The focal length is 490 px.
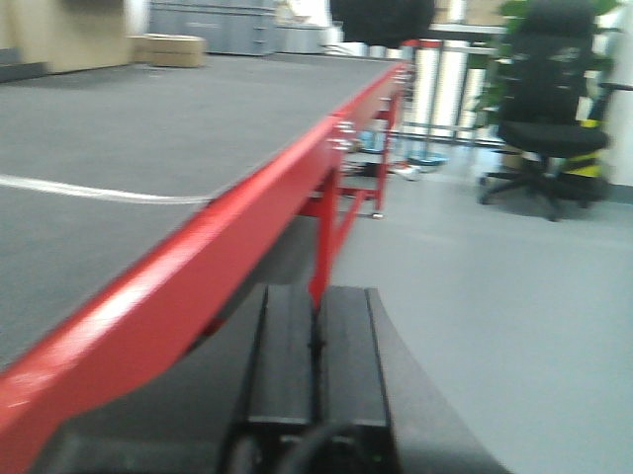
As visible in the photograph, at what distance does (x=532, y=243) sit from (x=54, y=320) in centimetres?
241.6

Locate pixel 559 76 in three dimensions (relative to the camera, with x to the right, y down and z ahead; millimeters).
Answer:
(1495, -797, 2935)

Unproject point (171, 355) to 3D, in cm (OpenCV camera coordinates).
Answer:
(-11.7, 12.5, 42.6)

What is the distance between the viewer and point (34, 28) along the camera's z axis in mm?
1408

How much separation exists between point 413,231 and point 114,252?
7.187ft

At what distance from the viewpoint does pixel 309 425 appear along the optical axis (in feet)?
0.26

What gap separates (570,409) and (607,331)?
19.65 inches

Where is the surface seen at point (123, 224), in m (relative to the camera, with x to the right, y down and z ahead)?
(-0.185, 0.014, 0.497)

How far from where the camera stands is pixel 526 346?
1.64 m

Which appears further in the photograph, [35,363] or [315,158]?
[315,158]

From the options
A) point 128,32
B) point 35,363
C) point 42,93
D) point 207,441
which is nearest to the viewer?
point 207,441

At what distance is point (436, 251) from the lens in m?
2.29

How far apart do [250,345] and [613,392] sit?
5.586 feet

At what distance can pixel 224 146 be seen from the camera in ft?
2.60

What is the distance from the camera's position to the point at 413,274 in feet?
6.85

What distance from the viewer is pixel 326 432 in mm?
75

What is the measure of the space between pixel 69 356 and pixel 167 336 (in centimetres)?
11.6

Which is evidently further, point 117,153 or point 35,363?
point 117,153

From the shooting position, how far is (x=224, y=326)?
10.2cm

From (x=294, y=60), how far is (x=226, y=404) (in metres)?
2.40

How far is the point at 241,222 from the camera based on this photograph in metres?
0.57

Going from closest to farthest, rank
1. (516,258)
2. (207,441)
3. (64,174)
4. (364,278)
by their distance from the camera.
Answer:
(207,441), (64,174), (364,278), (516,258)

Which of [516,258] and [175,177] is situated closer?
[175,177]
